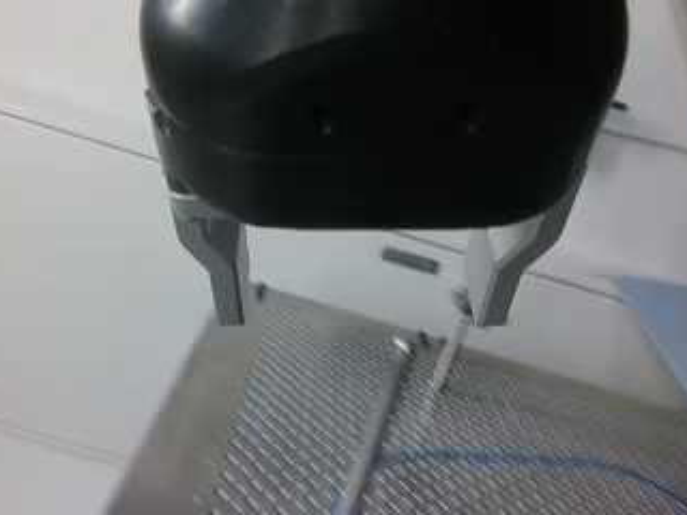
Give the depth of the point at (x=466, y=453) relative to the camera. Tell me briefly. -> In this image, the depth of the point at (x=466, y=453) is roughly 0.58m.
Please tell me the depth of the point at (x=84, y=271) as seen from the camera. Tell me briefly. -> The point at (x=84, y=271) appears at a camera distance of 1.30m.
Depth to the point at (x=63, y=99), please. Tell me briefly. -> From the viewpoint of this photo, the point at (x=63, y=99) is 1.28m away.
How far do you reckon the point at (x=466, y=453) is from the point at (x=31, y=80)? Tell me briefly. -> The real-world distance between the point at (x=466, y=453) and the point at (x=31, y=80) is approximately 1.13m.
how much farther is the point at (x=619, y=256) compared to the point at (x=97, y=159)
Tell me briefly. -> The point at (x=619, y=256) is farther from the camera than the point at (x=97, y=159) by 0.23m.
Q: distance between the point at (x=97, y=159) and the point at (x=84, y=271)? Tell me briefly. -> Between the point at (x=97, y=159) and the point at (x=84, y=271), the distance is 0.23m.
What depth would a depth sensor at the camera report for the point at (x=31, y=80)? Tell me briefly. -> The range from the camera to the point at (x=31, y=80) is 1.27m.
